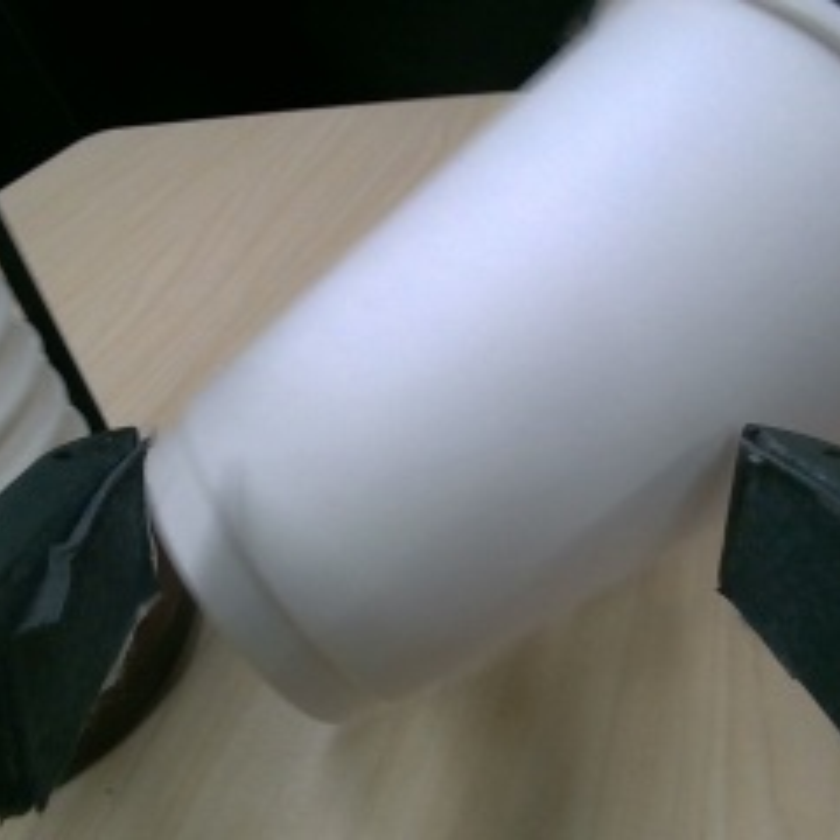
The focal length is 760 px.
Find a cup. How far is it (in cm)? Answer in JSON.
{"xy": [565, 351], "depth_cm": 11.1}
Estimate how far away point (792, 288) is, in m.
0.11
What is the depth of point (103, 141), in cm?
60.8
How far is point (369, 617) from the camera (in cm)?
12.0
